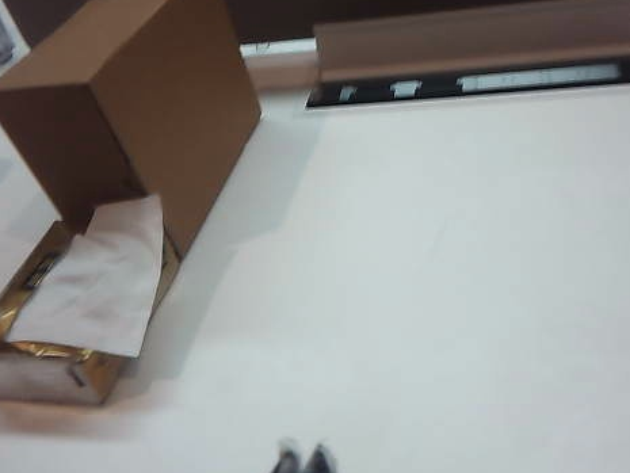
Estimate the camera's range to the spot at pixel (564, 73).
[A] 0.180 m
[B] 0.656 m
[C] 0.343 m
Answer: [B] 0.656 m
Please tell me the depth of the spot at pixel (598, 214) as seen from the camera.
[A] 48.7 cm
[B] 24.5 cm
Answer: [A] 48.7 cm
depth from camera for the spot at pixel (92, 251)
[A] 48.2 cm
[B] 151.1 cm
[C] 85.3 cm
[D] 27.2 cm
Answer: [A] 48.2 cm
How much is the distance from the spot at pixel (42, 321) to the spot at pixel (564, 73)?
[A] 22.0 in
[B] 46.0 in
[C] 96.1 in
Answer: [A] 22.0 in
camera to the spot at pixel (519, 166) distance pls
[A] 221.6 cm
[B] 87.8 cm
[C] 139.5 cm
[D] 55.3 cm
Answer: [D] 55.3 cm
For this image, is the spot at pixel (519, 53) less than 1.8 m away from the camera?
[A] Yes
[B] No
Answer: [A] Yes
